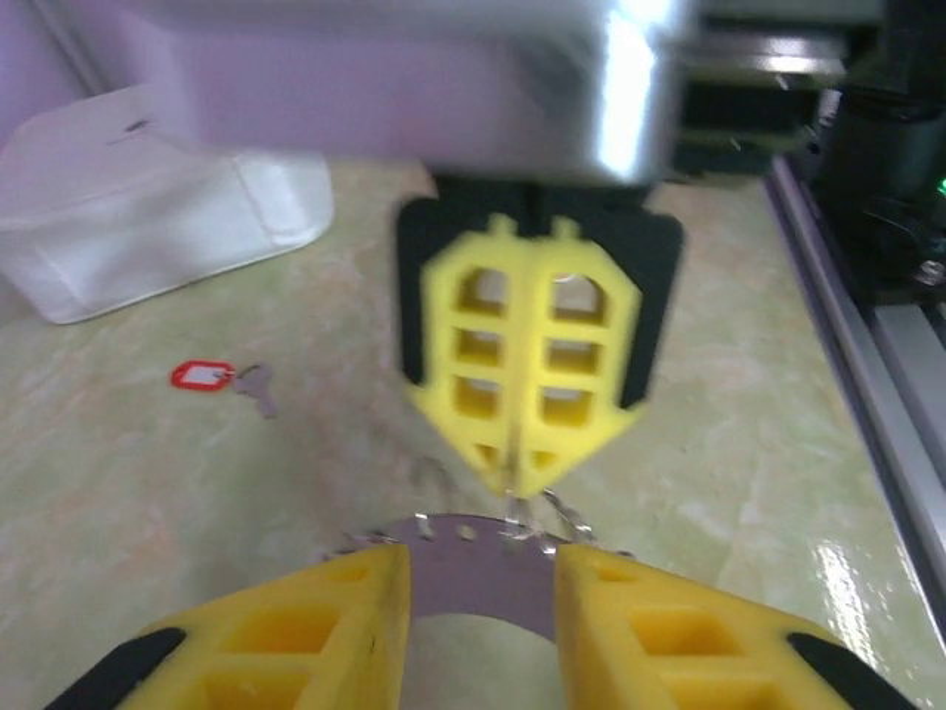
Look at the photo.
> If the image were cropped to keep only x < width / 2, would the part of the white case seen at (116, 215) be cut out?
no
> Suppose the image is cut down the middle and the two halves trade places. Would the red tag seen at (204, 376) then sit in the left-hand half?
no
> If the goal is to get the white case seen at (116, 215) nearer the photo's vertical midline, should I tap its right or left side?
left
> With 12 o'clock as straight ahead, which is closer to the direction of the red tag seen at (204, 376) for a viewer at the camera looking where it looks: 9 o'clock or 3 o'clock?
9 o'clock
